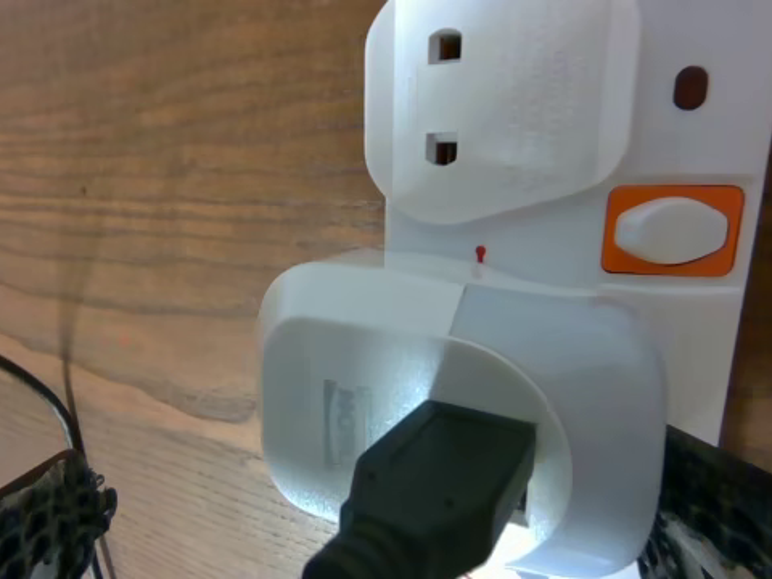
Query: Please say distance from gripper finger tip until the white adapter at (x=571, y=113).
Result: The gap is 76 millimeters.
